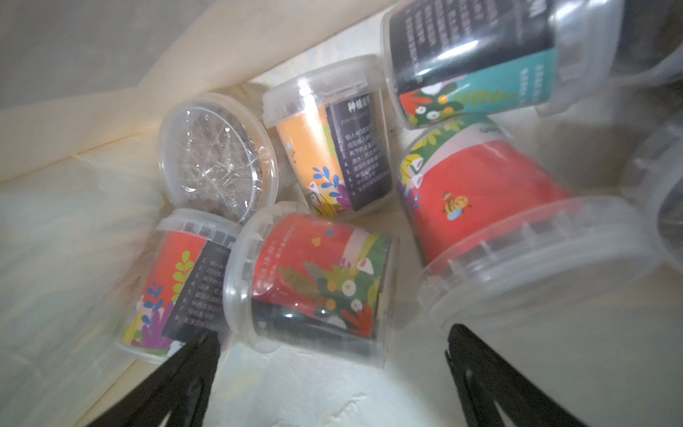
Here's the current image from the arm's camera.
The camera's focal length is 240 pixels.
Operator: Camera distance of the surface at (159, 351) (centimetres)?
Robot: 11.3 centimetres.
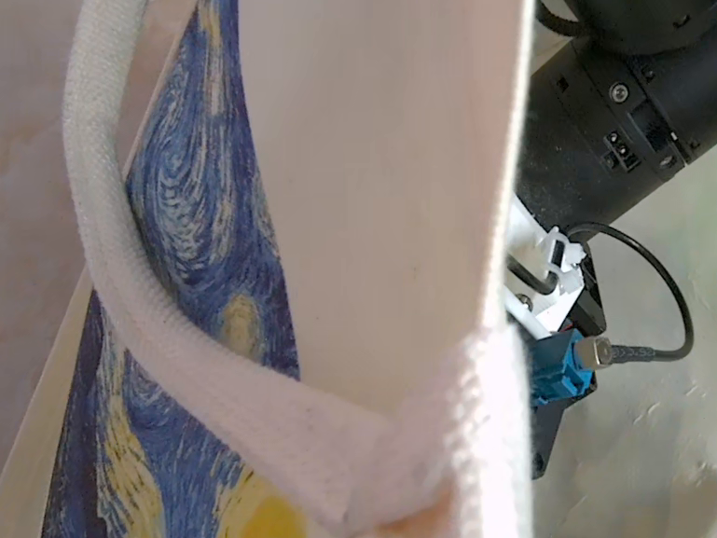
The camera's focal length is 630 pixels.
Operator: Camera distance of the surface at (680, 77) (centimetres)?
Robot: 17.7 centimetres.
